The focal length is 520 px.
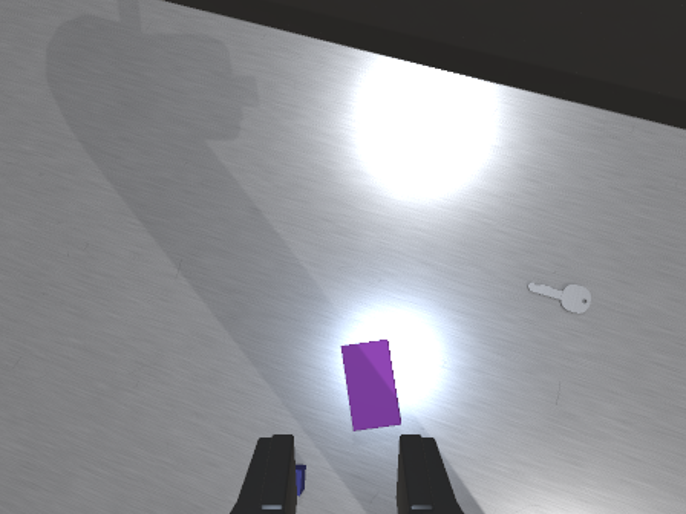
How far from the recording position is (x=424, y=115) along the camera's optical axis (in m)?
0.494

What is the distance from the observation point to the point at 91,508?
466mm

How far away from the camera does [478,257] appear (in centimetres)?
46.6

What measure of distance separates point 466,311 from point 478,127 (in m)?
0.170

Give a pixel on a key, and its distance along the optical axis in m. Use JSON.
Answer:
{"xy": [565, 296], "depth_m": 0.449}

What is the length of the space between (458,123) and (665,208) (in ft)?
0.636

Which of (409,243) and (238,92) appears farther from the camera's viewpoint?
(238,92)

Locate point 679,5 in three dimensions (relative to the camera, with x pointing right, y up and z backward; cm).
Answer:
(38.8, 29.0, -61.2)

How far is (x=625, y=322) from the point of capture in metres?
0.443

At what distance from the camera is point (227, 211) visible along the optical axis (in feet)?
1.638

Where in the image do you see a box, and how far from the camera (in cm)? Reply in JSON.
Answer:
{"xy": [371, 384], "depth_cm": 42.9}

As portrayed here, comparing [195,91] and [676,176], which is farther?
[195,91]

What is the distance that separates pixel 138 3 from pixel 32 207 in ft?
0.770

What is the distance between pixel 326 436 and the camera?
454mm

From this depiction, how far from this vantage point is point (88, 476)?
0.471 meters

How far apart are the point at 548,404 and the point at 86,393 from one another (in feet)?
1.360

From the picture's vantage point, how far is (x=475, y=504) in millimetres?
432

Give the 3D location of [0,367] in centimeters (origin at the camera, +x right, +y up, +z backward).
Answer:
(-32.6, -10.6, -49.8)
